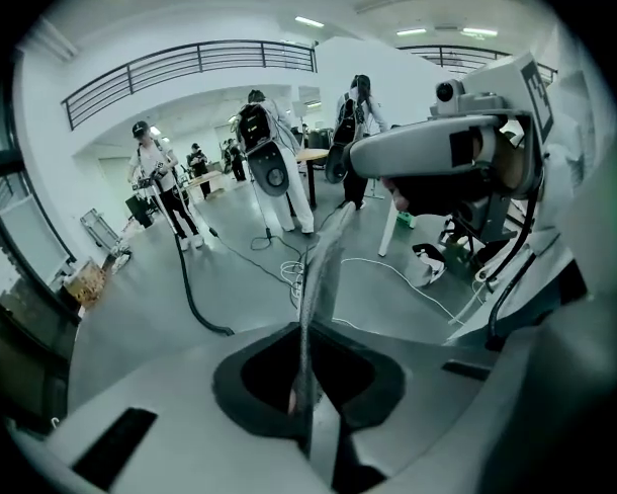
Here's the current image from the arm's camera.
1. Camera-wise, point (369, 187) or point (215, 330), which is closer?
point (215, 330)
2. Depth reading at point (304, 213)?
about 164 centimeters
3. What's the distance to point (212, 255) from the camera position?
about 158 centimeters
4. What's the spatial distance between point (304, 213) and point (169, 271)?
about 176 centimeters
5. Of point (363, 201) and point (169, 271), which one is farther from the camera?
point (363, 201)
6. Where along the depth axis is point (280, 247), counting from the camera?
about 160 centimeters
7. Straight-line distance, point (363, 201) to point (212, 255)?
about 217 centimeters
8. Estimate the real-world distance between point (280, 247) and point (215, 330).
about 98 centimeters
